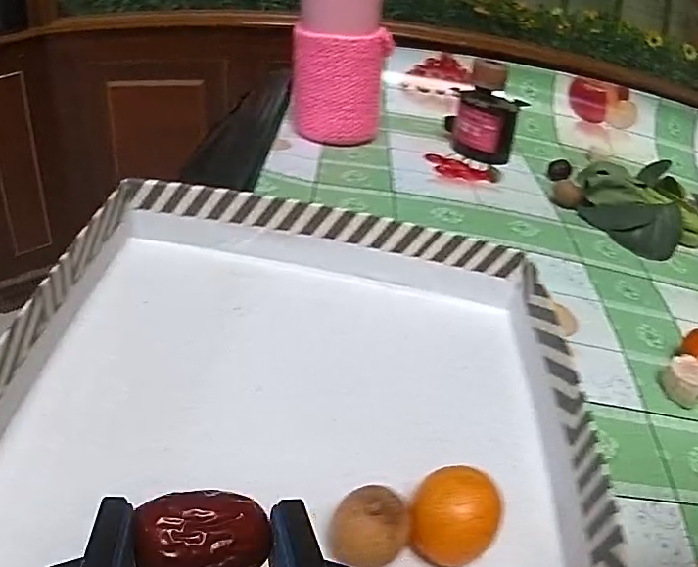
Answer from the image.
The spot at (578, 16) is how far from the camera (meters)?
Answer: approximately 1.321m
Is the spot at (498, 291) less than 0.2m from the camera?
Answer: no
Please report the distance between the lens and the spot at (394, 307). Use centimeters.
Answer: approximately 31.7cm
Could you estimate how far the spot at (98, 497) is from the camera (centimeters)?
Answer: approximately 18.5cm
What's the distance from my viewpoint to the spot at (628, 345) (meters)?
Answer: approximately 0.337m
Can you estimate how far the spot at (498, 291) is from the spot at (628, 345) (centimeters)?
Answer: approximately 9.1cm
